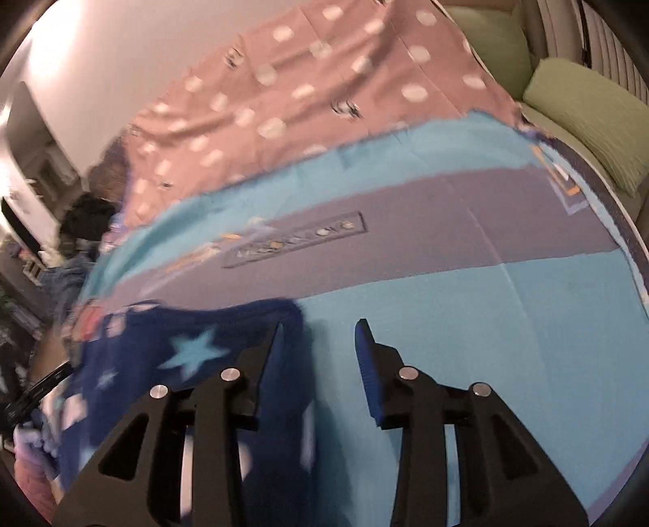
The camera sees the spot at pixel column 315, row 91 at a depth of 0.612 metres.
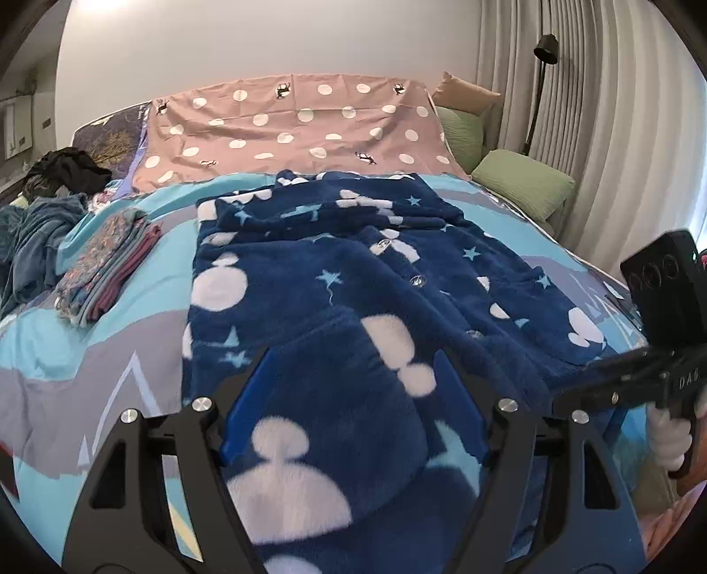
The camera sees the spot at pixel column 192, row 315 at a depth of 0.203 metres.
